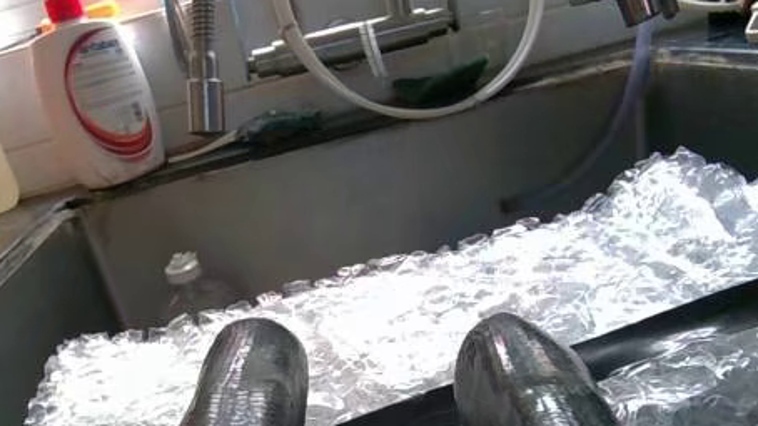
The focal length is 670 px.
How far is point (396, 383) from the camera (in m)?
0.14
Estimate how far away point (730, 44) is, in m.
0.49
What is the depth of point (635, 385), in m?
0.12
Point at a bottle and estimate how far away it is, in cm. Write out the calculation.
Position in the image: (92, 87)
Edge pixels: (37, 81), (129, 47)
Span in pixels = sqrt((129 - 37)^2 + (81 - 47)^2) = 98 px
Actual span ≈ 8.0 cm
Depth = focal length * actual span / span in pixels = 670 * 8.0 / 98 = 54.7 cm
